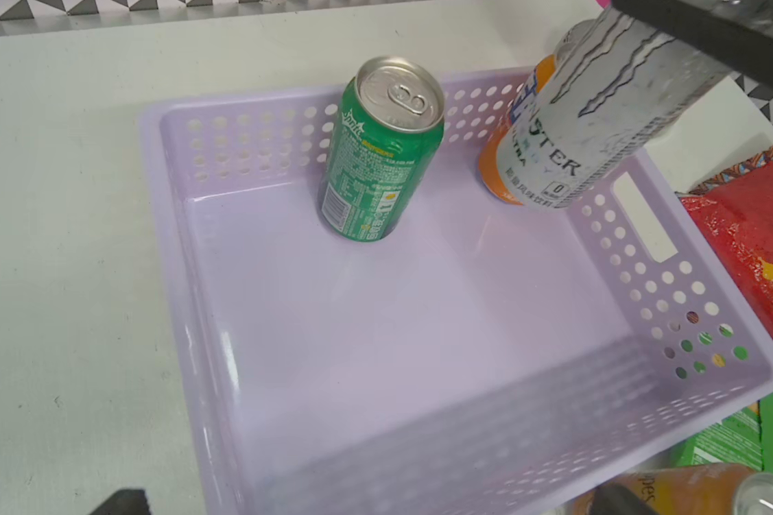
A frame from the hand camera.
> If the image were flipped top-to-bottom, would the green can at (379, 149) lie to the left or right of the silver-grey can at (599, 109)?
left
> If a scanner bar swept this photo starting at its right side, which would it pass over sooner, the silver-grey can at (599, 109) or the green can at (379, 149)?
the silver-grey can
